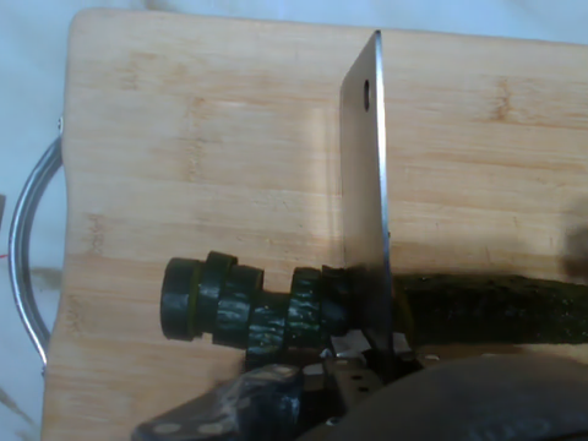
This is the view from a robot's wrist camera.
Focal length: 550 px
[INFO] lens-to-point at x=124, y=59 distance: 26.0 cm
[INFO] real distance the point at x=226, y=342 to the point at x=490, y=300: 11.3 cm
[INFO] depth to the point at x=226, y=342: 23.5 cm
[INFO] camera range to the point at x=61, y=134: 26.3 cm
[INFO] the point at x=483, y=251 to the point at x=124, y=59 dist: 19.1 cm
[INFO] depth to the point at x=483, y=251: 26.2 cm
